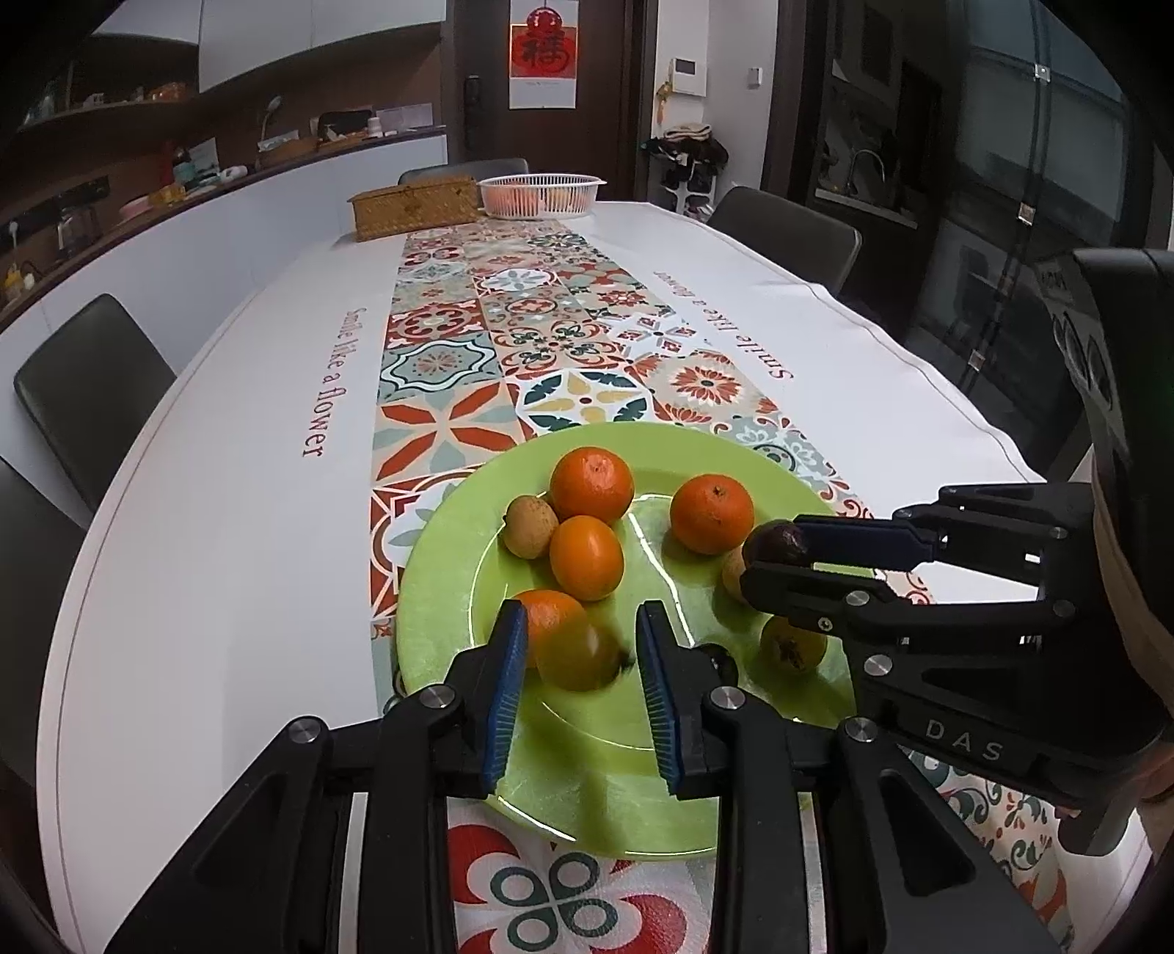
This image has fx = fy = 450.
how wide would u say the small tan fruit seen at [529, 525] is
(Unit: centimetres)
about 2.5 centimetres
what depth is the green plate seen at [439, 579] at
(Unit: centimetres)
about 18.9 centimetres
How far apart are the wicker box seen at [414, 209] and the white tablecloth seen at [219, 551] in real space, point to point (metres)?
about 0.800 metres
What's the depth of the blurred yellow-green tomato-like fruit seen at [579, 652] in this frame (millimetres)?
about 158 millimetres
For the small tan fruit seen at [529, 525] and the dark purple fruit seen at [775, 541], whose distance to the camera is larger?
the small tan fruit
